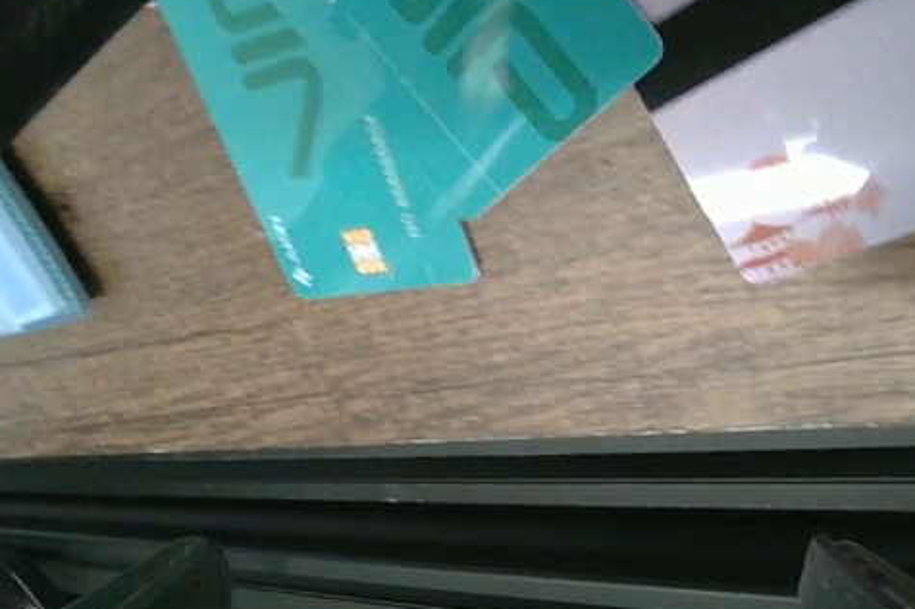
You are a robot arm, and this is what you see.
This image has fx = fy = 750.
Best lateral move for the gripper to line up with the white card at column 914, row 103: right.
The black frame rail at column 509, row 507, as compared with the white card at column 914, row 103, is found further to the left in the image.
